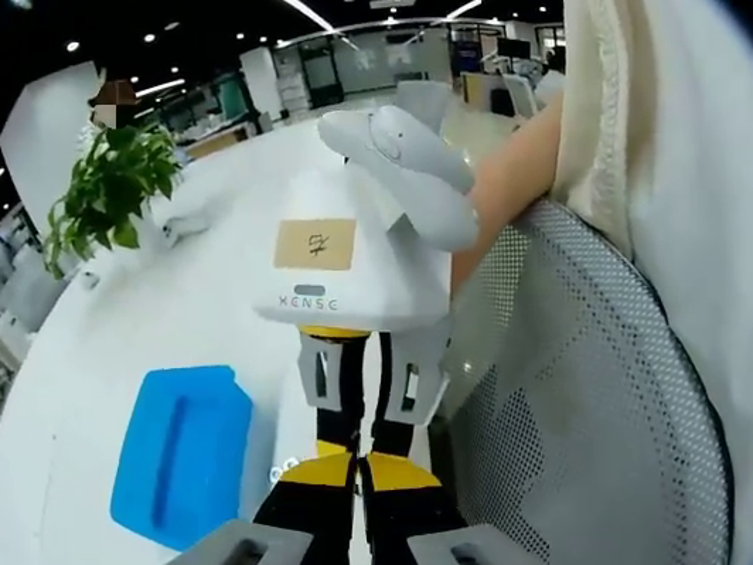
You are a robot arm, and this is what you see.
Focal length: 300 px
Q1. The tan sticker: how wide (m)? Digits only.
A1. 0.014

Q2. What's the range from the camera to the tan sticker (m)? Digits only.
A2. 0.080

